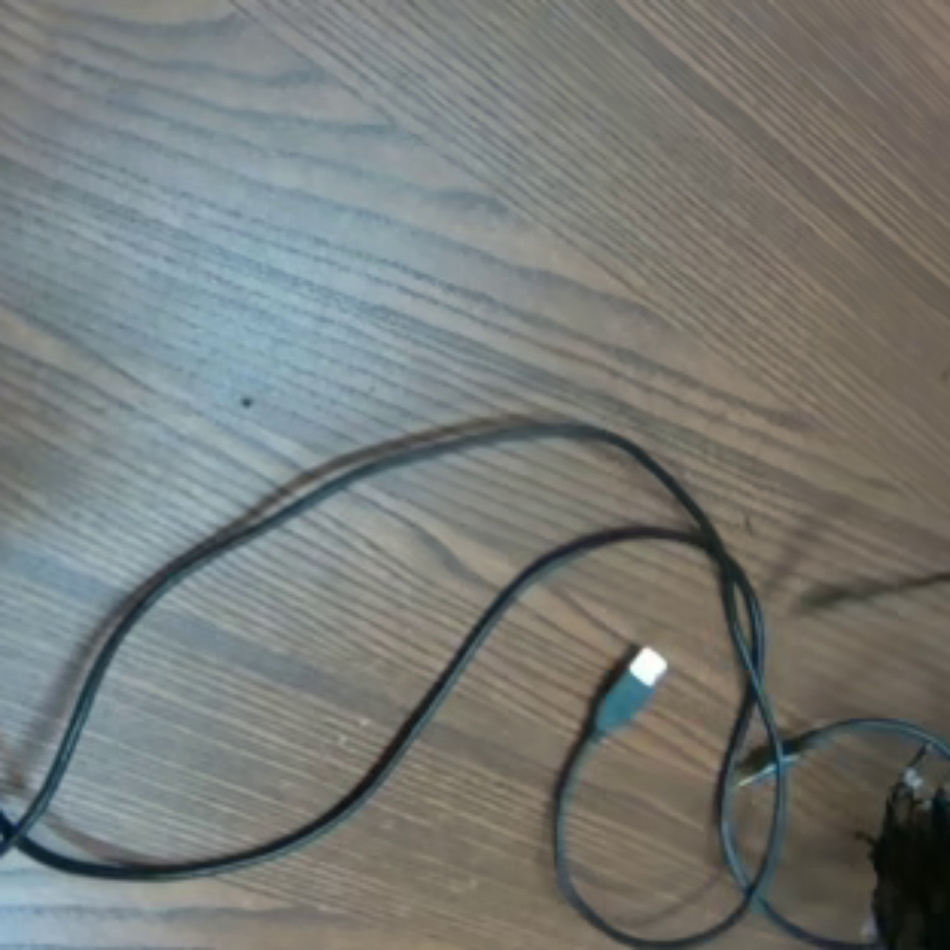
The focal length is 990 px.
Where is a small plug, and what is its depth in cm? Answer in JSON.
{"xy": [631, 686], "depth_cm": 44.3}
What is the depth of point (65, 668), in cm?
34.5
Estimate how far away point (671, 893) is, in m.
0.478
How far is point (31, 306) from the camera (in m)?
0.320
